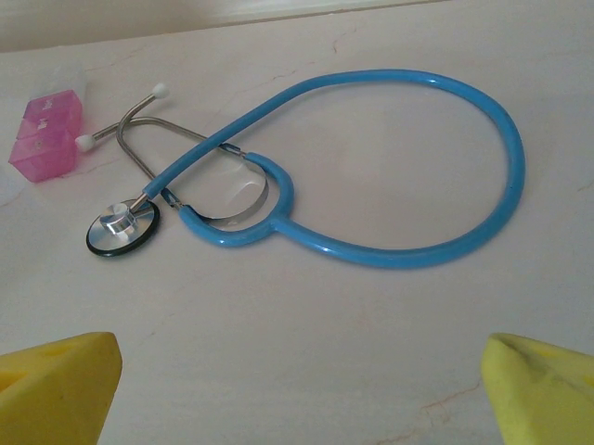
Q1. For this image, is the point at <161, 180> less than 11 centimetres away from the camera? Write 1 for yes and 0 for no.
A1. 0

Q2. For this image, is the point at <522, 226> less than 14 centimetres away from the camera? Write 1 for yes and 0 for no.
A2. 0

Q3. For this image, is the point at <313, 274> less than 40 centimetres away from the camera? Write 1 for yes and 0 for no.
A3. 1

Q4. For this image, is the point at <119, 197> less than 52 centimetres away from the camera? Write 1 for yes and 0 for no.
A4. 1

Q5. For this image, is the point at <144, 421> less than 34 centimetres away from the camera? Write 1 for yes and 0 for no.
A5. 1

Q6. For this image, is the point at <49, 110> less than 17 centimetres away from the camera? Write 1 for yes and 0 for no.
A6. 0

